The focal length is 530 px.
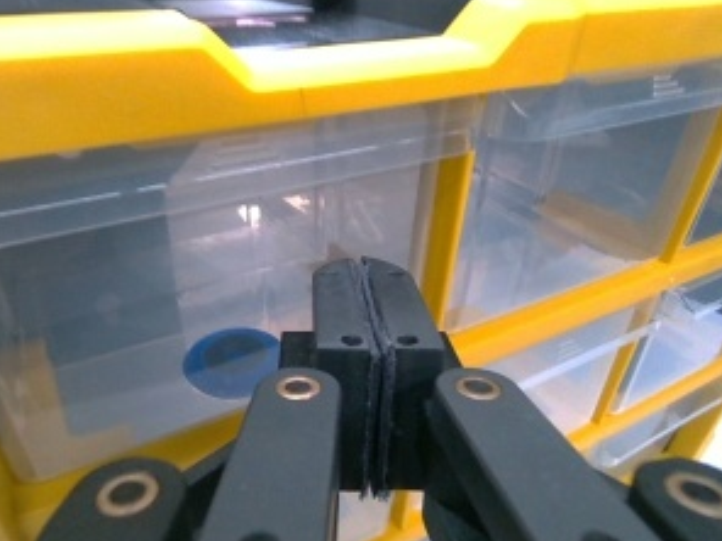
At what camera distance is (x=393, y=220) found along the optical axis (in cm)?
13.5

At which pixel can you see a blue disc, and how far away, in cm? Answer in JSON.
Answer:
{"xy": [228, 361], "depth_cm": 11.5}

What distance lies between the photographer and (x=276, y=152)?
3.83 inches

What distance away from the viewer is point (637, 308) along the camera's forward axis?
22.6 centimetres

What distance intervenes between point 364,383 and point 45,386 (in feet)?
0.24

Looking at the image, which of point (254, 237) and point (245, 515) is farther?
point (254, 237)

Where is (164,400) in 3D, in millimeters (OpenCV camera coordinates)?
(-42, 28, 108)

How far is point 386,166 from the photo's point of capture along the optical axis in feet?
0.37

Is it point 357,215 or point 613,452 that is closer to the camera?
point 357,215

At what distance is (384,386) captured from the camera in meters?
0.09

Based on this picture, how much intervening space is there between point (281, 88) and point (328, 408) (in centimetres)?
5.4

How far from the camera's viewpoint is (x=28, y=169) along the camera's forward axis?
7.6cm

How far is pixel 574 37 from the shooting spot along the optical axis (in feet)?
0.40

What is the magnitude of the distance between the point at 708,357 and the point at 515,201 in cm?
23.1

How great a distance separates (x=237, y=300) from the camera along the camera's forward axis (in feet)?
0.35

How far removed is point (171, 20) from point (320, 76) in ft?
0.09

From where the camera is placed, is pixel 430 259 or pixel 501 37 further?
pixel 430 259

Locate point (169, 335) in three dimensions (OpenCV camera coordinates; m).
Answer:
(-0.036, 0.012, 0.097)
